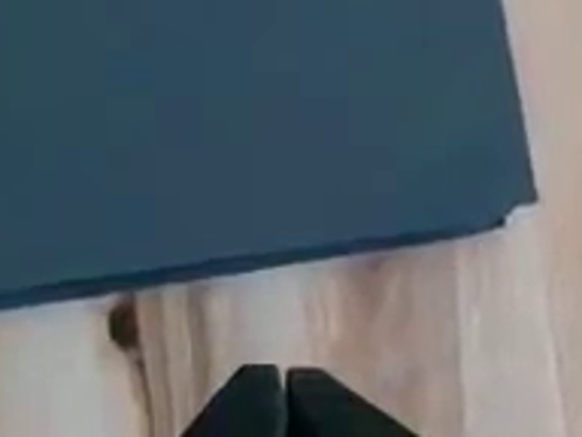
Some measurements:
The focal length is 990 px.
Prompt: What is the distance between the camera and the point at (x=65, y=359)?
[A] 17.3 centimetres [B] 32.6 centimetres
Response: A

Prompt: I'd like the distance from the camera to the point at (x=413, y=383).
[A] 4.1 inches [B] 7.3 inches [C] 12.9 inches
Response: B

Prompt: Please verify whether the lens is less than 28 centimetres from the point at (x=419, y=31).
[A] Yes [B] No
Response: A

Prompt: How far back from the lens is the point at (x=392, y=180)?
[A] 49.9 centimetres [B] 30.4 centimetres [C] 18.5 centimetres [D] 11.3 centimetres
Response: C

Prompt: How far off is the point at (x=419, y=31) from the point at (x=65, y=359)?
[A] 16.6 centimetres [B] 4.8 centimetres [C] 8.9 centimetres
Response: C

